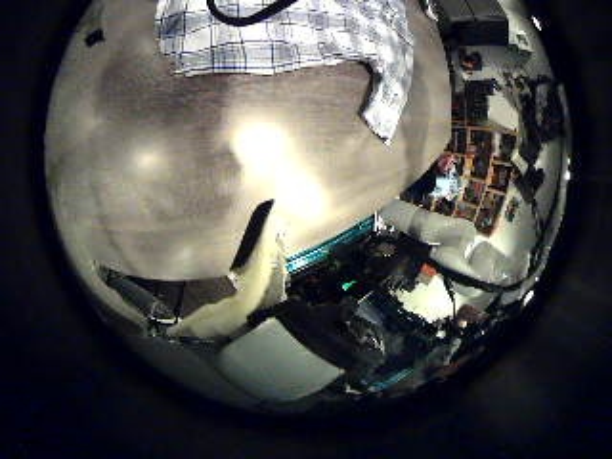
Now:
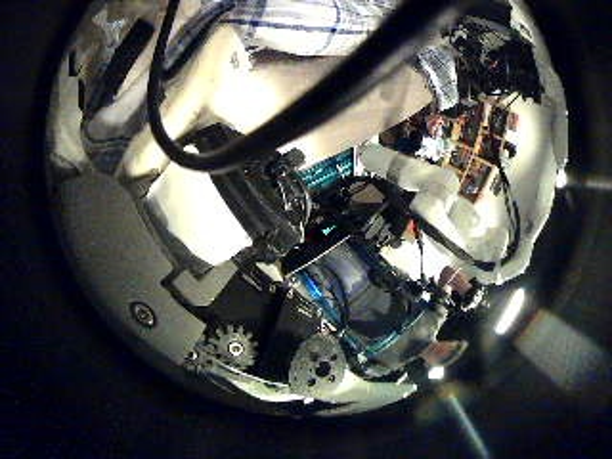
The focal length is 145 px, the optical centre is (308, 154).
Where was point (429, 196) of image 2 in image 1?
[450, 249]
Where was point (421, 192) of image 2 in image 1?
[442, 245]
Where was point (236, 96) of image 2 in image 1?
[277, 176]
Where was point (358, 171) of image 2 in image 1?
[379, 225]
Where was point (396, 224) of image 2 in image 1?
[411, 268]
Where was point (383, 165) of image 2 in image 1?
[404, 221]
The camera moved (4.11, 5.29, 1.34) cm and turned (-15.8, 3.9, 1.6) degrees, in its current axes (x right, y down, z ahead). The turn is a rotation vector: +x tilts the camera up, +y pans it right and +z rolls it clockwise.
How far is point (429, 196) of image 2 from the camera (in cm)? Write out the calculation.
In image 1: (450, 249)
Lens distortion: too large to triangulate
Estimated depth ≈ 27.4 cm
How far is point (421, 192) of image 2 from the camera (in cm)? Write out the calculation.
In image 1: (442, 245)
Lens distortion: too large to triangulate
Estimated depth ≈ 29.9 cm
